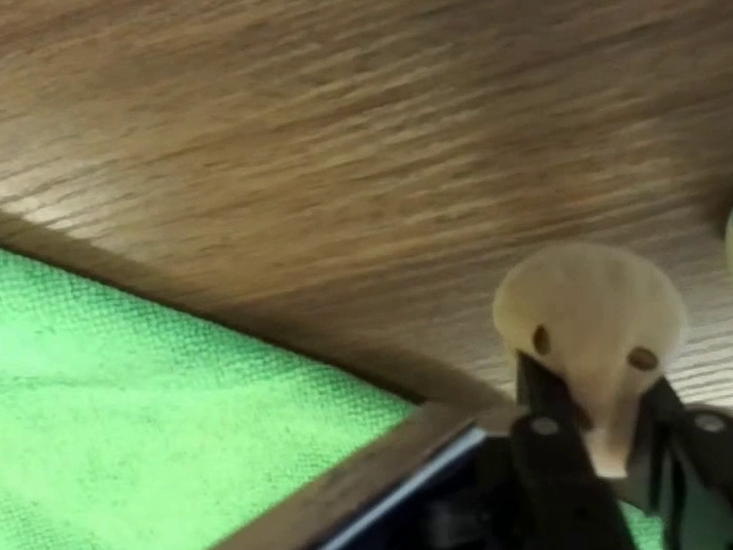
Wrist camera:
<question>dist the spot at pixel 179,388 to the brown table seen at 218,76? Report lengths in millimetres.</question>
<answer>95</answer>
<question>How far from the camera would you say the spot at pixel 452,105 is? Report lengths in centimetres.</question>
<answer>18.7</answer>
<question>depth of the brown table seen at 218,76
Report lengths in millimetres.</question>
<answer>195</answer>
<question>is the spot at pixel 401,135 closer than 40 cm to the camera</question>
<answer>yes</answer>
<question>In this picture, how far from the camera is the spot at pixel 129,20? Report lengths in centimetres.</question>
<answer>19.3</answer>
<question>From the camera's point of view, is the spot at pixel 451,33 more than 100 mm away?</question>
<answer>yes</answer>
